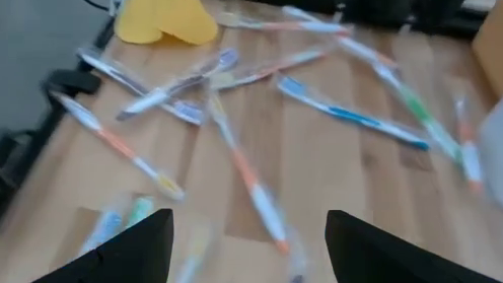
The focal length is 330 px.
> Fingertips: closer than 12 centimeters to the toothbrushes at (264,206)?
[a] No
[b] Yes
a
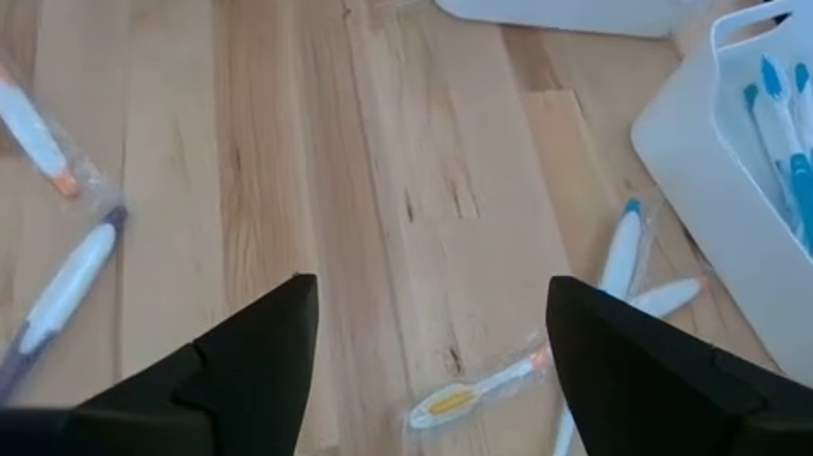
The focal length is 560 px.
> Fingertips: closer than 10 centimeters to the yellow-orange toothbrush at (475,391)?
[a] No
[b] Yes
a
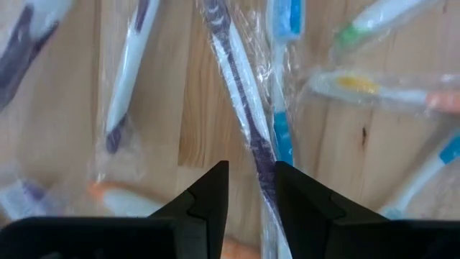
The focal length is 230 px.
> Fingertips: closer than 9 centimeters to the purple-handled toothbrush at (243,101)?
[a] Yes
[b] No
a
